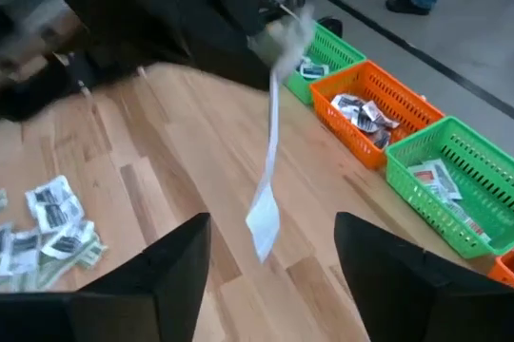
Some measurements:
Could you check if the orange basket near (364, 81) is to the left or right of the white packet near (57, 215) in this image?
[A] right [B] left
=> A
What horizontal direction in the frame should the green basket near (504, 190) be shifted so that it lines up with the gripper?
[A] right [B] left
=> B
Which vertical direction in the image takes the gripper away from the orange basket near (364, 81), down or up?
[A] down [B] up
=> A
